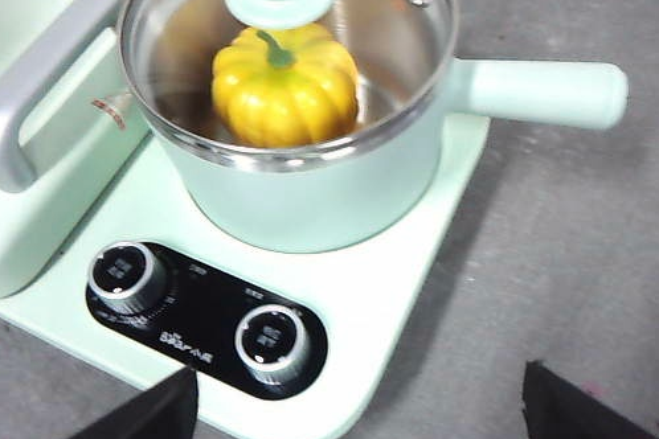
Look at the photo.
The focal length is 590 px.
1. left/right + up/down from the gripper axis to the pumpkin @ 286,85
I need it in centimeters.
You'd move 3.8 cm left and 3.5 cm up.
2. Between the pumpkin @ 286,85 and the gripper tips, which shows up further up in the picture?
In the picture, the pumpkin @ 286,85 appears further up.
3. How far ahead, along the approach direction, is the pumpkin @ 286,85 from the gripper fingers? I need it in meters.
Roughly 0.218 m.
